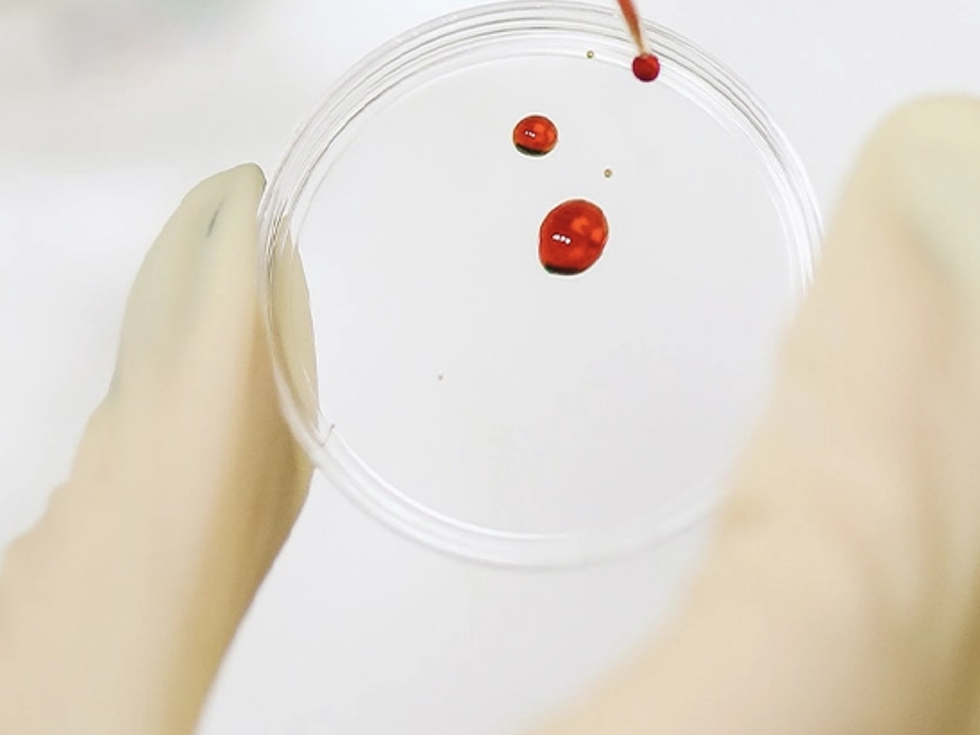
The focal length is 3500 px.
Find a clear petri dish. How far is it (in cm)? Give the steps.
Pixel: (517, 337)
Endpoints: (421, 540), (646, 31)
Size in pixels = sqrt((646 - 421)^2 + (540 - 31)^2) = 557 px
Real size ≈ 4.0 cm
Depth = focal length * real size / size in pixels = 3500 * 4.0 / 557 = 25.1 cm
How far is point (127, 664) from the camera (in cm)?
23.0
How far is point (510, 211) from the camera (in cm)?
25.7
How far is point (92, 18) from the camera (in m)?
0.371
